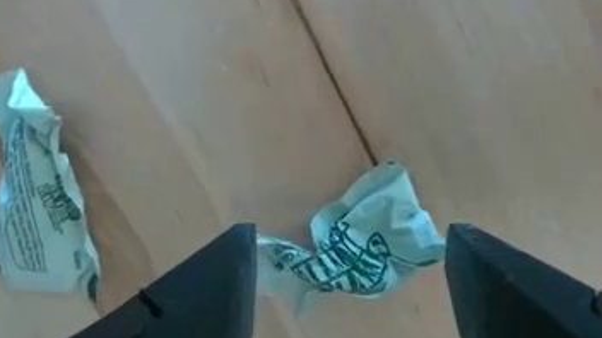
The z-distance from the camera to pixel (500,210) is 4.7 inches.
Looking at pixel (513,157) and pixel (86,280), what sits nearer the lens is pixel (513,157).
Of pixel (26,320) and pixel (385,113), the shallower in depth is pixel (385,113).
Pixel (40,222) appears at a camera distance of 5.4 inches.
The estimated depth of pixel (38,108) from the camera is 4.9 inches.
